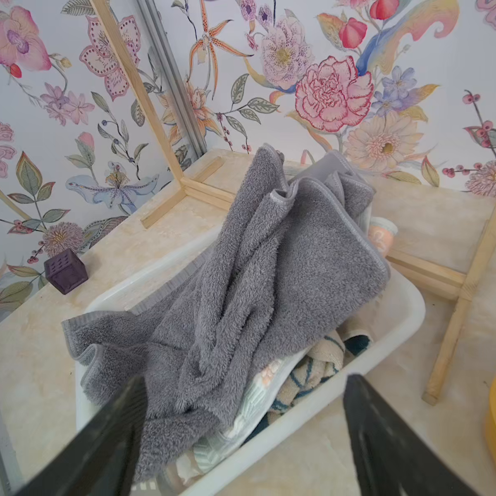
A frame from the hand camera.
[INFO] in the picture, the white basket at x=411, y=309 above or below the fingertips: Above
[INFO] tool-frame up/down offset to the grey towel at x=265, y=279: Down 2.9 inches
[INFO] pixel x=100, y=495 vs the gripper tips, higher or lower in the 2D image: Lower
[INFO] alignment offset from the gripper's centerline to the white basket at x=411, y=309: Right 6.2 inches, down 3.4 inches
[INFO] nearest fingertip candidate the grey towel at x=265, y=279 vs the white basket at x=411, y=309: The grey towel
